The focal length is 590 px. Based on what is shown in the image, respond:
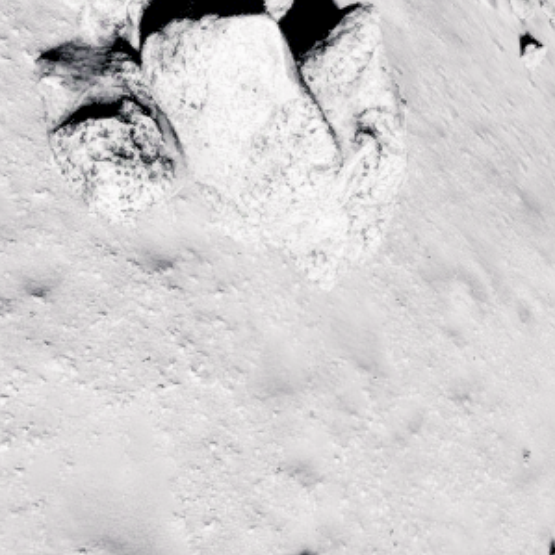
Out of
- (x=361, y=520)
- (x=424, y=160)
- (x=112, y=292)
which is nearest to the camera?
(x=112, y=292)

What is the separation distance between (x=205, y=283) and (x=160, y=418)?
1810 millimetres

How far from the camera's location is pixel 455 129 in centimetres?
1233

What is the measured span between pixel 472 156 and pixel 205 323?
7649mm

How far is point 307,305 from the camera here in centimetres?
865

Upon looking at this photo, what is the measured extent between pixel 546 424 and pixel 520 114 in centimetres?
749

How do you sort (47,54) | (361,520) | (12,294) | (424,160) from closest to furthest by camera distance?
(12,294) → (47,54) → (361,520) → (424,160)

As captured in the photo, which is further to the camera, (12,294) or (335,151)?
(335,151)

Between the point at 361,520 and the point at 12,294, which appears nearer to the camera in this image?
the point at 12,294

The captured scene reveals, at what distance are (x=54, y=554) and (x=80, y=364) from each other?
6.11ft

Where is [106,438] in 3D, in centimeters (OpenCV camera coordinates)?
(-177, 173, 650)

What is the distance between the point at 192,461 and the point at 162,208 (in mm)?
3137

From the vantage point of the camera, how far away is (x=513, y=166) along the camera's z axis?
13282 mm

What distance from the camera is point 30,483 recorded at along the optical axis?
597 centimetres

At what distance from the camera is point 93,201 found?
276 inches

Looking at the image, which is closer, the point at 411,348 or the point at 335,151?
the point at 335,151

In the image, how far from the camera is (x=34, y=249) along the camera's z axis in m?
6.72

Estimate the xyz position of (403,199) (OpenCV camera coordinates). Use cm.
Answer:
(234, -140, 1069)

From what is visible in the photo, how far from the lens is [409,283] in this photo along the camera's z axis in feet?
33.3

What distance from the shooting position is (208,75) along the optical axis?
6.94 meters

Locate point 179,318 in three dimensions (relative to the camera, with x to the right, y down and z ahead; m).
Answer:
(-1.15, 0.52, 7.41)

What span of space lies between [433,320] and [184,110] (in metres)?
5.52

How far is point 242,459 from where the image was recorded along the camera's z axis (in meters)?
7.34
